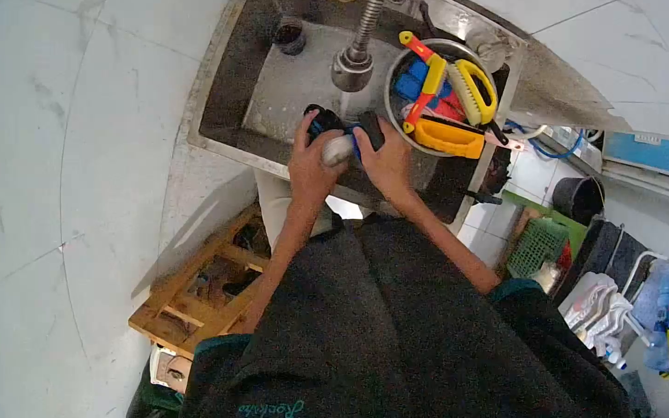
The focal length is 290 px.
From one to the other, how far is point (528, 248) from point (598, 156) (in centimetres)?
65.7

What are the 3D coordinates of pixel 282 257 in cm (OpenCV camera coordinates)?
(-8.0, 7.5, 42.8)

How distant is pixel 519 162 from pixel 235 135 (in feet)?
4.22

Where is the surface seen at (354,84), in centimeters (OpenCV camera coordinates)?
(2.2, -14.6, 31.3)

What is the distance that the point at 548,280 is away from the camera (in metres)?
0.70

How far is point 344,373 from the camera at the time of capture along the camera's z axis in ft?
1.11

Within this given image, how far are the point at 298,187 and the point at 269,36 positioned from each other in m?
0.40

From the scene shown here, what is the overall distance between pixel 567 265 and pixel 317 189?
0.82 m

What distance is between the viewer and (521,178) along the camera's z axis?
1216mm

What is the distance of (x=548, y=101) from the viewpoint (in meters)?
0.68

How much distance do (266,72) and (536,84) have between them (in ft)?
2.50

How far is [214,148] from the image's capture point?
0.53 metres

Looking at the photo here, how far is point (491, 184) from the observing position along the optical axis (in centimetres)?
119.2

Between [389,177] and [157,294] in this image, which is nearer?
[389,177]

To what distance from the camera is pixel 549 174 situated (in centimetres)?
116.9

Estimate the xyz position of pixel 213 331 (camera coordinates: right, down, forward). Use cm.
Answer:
(-27.1, 27.2, 55.1)

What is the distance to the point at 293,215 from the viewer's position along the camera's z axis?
0.45 m

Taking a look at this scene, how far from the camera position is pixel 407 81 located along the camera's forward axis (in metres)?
0.45

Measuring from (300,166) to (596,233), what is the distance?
90.5cm
